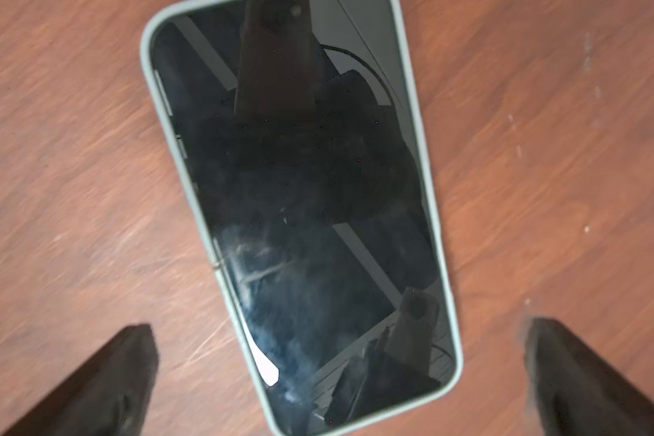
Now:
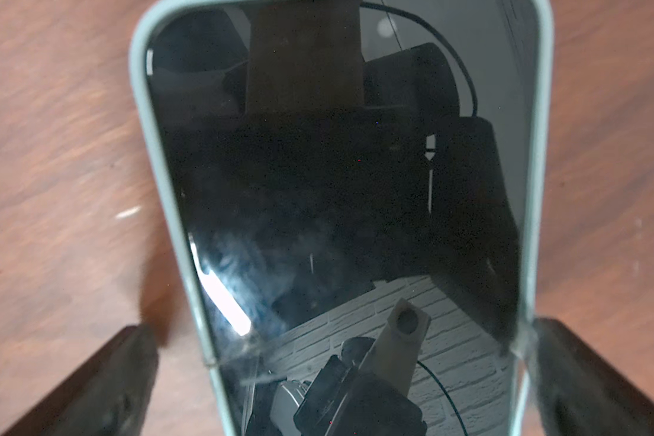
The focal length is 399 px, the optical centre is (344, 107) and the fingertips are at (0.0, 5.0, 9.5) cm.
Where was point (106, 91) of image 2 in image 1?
[128, 85]
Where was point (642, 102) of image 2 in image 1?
[487, 31]
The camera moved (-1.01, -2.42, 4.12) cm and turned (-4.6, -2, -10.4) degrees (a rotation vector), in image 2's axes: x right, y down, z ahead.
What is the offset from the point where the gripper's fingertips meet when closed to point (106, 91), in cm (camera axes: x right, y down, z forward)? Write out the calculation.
Same point in image 1: (128, 85)
Lens distortion: small
With the camera's turn undone = (128, 85) rotated by (4.6, 2, 10.4) degrees = (154, 16)
Disparity in y = 16 - 91 = -75 px
Pixels from centre = 16 - 107 = -91 px
Depth = (focal length * move down - pixels from centre * move ahead) / disparity = (399 * (-2.42) - (-91) * 4.12) / (-75) = (-965.58 - (-374.92)) / (-75) = -590.66 / (-75) = 7.9 cm
Right of the camera = (x - centre x) * depth / focal length = (106 - 344) * 7.9 / 399 = -4.7 cm
Down from the camera = (y - centre y) * depth / focal length = (91 - 107) * 7.9 / 399 = -0.3 cm
Offset = (right, down, depth) - fingertips = (-4.7, -0.3, 7.9) - (0.0, 5.0, 9.5) = (-4.7, -5.3, -1.6) cm
If I closed now, would that point be between the fingertips? no
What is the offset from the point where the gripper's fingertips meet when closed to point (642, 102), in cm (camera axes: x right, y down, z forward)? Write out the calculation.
Same point in image 1: (487, 31)
Lens distortion: small
With the camera's turn undone = (487, 31) rotated by (4.6, 2, 10.4) degrees = (520, 26)
Disparity in x = 520 - 642 = -122 px
Pixels from centre = 520 - 344 = 176 px
Depth = (focal length * move right - pixels from centre * move ahead) / disparity = (399 * (-1.01) - 176 * 4.12) / (-122) = (-402.99 - 725.12) / (-122) = -1128.11 / (-122) = 9.2 cm
Right of the camera = (x - centre x) * depth / focal length = (642 - 344) * 9.2 / 399 = 6.9 cm
Down from the camera = (y - centre y) * depth / focal length = (102 - 107) * 9.2 / 399 = -0.1 cm
Offset = (right, down, depth) - fingertips = (6.9, -0.1, 9.2) - (0.0, 5.0, 9.5) = (6.9, -5.1, -0.3) cm
If I closed now, would that point be between the fingertips? no
